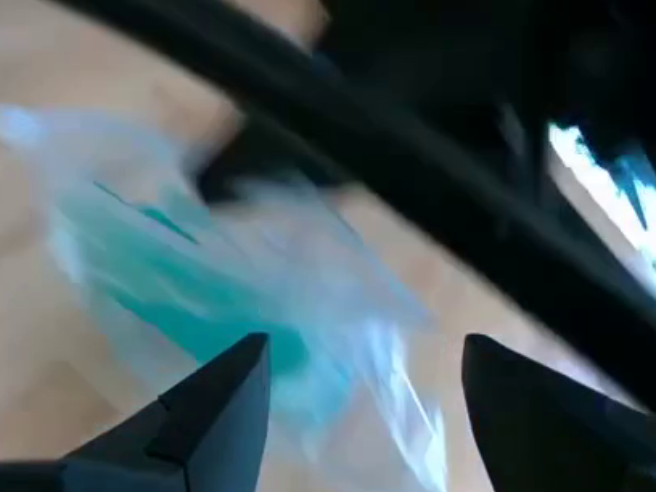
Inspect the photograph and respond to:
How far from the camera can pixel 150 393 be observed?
0.702ft

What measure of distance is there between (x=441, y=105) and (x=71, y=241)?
0.571 ft

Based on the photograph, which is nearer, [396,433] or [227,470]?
[227,470]

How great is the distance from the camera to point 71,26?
27.9cm

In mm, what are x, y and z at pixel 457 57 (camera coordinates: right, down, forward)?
(27, -39, 110)

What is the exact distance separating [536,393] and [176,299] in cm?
17.0

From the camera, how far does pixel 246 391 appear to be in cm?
8.2

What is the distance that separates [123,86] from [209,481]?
0.263m

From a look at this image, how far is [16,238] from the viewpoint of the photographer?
0.211 meters

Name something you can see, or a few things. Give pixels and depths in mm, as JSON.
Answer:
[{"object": "bag", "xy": [214, 296], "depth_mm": 222}]

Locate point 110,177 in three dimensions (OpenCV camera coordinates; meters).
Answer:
(-0.105, -0.033, 0.250)

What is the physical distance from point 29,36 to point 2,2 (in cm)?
2.1

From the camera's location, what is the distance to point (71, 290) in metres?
0.214

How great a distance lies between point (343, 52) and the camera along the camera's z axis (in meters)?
0.116

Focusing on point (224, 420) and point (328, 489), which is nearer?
point (224, 420)

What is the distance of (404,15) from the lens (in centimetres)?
11.0

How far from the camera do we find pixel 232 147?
12.0 centimetres

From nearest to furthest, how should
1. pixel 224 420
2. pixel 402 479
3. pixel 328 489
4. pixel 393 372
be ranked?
pixel 224 420, pixel 328 489, pixel 402 479, pixel 393 372
